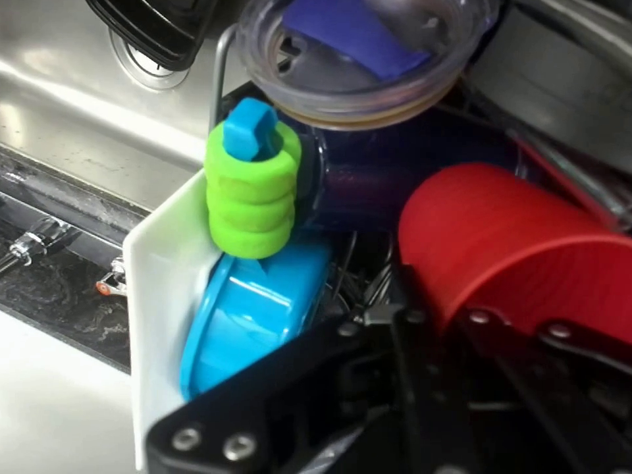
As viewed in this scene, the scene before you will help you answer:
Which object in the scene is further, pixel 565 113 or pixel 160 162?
pixel 160 162

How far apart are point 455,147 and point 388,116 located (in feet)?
0.158

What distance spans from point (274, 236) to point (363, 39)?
84 mm

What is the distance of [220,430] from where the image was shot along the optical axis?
0.285ft

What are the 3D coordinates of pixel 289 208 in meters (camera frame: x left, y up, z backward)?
(0.010, 0.012, -0.196)

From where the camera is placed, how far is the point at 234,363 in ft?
0.715

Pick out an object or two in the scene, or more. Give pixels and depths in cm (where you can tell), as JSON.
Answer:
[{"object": "clear lid", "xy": [368, 58]}, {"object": "metal pan", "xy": [592, 98], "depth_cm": 12.6}, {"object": "blue container", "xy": [257, 315], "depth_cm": 22.0}]

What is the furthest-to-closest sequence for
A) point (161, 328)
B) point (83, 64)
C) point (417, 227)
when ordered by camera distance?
point (83, 64), point (161, 328), point (417, 227)

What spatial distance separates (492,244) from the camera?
0.466 ft

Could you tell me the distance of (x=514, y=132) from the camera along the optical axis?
6.09 inches

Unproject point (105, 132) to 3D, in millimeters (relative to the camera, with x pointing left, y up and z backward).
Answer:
(280, 139, -658)

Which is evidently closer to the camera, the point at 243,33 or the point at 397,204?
the point at 243,33

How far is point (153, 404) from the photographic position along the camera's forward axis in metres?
0.218

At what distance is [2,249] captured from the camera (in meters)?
0.639

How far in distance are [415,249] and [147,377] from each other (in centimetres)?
12.6

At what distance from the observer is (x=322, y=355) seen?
4.29 inches

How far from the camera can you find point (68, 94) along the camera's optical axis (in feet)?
2.232
